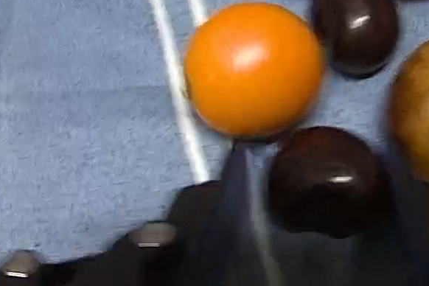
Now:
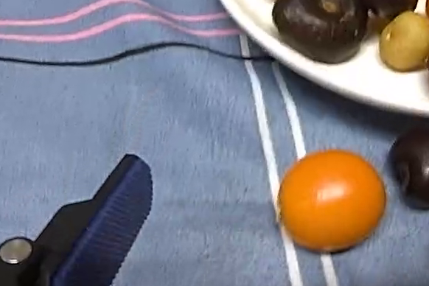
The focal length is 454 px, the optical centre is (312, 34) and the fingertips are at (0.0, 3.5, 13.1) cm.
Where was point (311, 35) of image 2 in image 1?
out of view
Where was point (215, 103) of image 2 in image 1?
out of view
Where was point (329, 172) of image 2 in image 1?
[236, 29]
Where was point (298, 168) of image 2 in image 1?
[199, 34]
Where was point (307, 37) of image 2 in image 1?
out of view
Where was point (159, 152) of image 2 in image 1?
[44, 41]
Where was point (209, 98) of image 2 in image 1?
out of view
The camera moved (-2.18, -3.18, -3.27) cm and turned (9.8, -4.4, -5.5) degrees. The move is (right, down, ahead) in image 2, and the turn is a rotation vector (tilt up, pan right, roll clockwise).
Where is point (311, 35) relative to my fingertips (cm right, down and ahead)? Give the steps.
In image 1: out of view, so can't triangulate
Depth ≈ 20.7 cm
Right of the camera = (x - centre x) * depth / focal length = (311 - 312) * 20.7 / 454 = 0.0 cm
Down from the camera = (y - centre y) * depth / focal length = (35 - 34) * 20.7 / 454 = 0.0 cm
Offset = (right, down, depth) - fingertips = (0.0, 0.0, 20.7) - (0.0, 3.5, 13.1) = (0.0, -3.5, 7.6) cm
Between the fingers? no
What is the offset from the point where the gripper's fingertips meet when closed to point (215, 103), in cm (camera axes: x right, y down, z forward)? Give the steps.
In image 1: out of view, so can't triangulate
Depth ≈ 19.5 cm
Right of the camera ≈ -4.3 cm
Down from the camera ≈ 3.1 cm
Offset = (right, down, depth) - fingertips = (-4.3, 3.1, 19.5) - (0.0, 3.5, 13.1) = (-4.3, -0.4, 6.4) cm
Between the fingers? no
